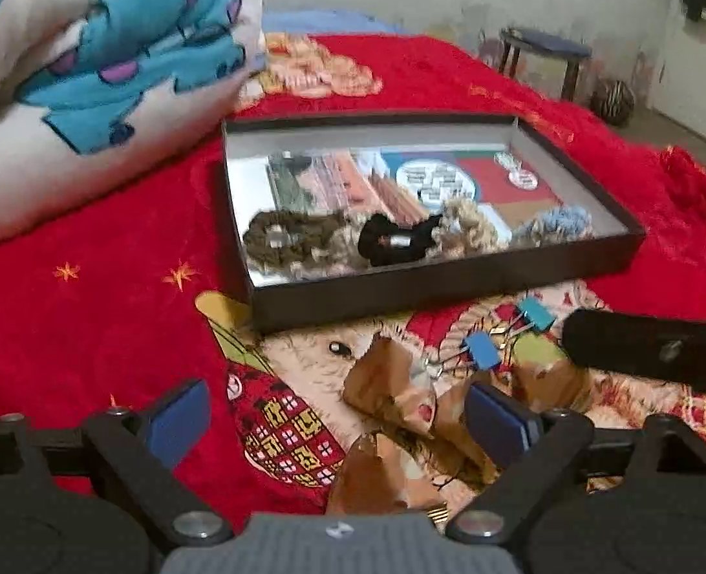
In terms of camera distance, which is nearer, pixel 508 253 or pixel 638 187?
pixel 508 253

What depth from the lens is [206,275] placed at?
31.2cm

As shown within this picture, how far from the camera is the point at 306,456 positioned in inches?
9.06

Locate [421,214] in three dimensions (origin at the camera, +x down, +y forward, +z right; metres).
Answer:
(-0.058, 0.381, 0.055)

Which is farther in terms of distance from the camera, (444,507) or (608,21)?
(608,21)

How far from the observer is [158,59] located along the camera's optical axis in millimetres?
356

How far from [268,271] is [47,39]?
0.931 feet

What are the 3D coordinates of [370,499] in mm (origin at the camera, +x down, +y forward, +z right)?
(93, 196, 8)

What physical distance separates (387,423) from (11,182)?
32.0cm

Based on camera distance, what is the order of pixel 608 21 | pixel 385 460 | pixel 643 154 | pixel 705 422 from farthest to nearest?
1. pixel 608 21
2. pixel 643 154
3. pixel 705 422
4. pixel 385 460

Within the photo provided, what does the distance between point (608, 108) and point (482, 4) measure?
0.97m

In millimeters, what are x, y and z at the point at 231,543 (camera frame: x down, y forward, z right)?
(34, 56, -16)

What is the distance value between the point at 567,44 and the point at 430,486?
1.45 meters

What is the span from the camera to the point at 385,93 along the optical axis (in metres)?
0.57

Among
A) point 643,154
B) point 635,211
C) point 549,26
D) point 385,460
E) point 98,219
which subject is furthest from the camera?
point 549,26

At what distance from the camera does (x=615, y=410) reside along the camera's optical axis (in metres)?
0.26

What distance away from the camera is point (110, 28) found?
325 mm

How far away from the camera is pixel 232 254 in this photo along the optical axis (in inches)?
12.98

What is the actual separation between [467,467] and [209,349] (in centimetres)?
15.6

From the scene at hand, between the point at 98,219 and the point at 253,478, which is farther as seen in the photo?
the point at 98,219

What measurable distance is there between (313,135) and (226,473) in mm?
316

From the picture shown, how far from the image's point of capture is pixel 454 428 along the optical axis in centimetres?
22.7

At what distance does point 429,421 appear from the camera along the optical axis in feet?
0.74
